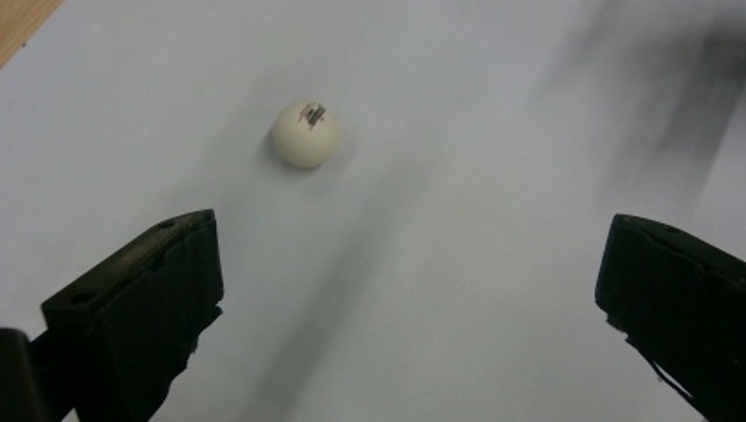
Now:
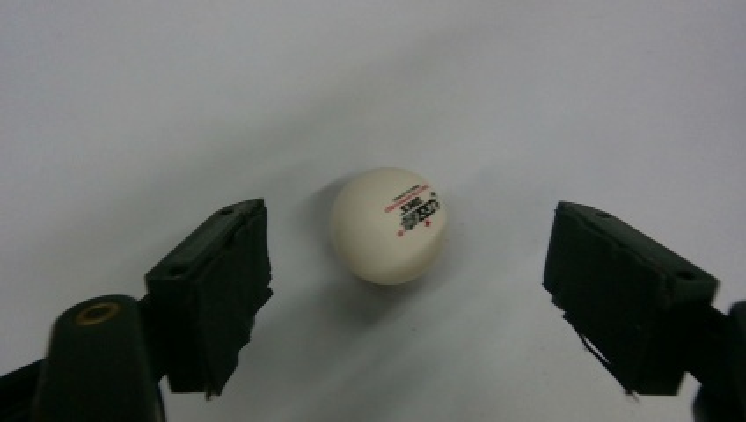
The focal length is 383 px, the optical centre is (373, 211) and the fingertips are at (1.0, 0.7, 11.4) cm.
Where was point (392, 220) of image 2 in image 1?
[304, 124]
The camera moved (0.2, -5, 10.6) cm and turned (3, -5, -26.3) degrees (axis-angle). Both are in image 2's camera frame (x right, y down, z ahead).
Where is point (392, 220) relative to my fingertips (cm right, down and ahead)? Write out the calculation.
In image 1: (304, 124)
Lens distortion: small
Corrected for the turn = (304, 124) rotated by (-3, 5, 26.3) degrees = (378, 131)
Parallax in y = 131 - 220 = -89 px
Pixels from centre = 131 - 211 = -80 px
Depth = (focal length × move down - pixels from centre × move ahead) / parallax = (383 × (-5) - (-80) × 10.6) / (-89) = (-1915 - (-848)) / (-89) = -1067 / (-89) = 12.0 cm
Right of the camera = (x - centre x) × depth / focal length = (392 - 373) × 12.0 / 383 = 0.6 cm
Down from the camera = (y - centre y) × depth / focal length = (220 - 211) × 12.0 / 383 = 0.3 cm
Offset = (right, down, depth) - fingertips = (0.6, 0.3, 12.0) - (1.0, 0.7, 11.4) = (-0.4, -0.4, 0.6) cm
Between the fingers? maybe
